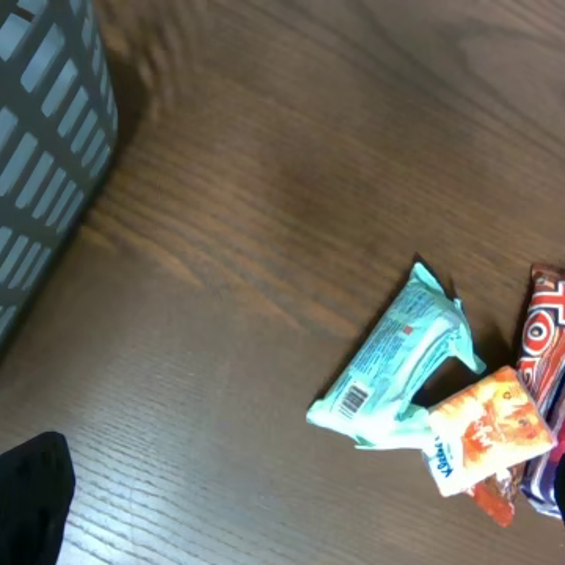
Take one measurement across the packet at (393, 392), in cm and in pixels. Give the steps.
True size ≈ 11.6 cm
Edges: (357, 443), (460, 301)
Size in pixels = √((460 − 357)² + (443 − 301)²) = 175 px
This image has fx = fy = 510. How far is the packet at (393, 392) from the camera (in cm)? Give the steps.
Distance = focal length × true size ÷ size in pixels = 510 × 11.6 ÷ 175 = 33.8 cm
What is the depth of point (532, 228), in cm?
38.0
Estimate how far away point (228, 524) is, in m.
0.326
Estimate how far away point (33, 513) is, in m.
0.086
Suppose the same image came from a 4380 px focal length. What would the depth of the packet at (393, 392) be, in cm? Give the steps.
Distance = focal length × true size ÷ size in pixels = 4380 × 11.6 ÷ 175 = 290.3 cm
